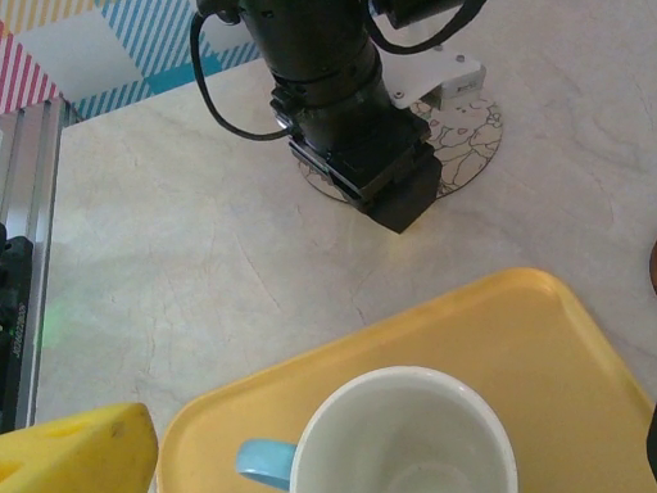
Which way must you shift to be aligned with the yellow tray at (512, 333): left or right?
Easy: right.
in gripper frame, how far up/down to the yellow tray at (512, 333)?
It's 12.0 cm down.
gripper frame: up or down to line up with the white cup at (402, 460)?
Shift down.
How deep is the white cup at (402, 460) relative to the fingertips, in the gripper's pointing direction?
11.8 cm.
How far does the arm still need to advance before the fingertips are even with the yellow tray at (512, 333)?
18.9 cm in the pointing direction.
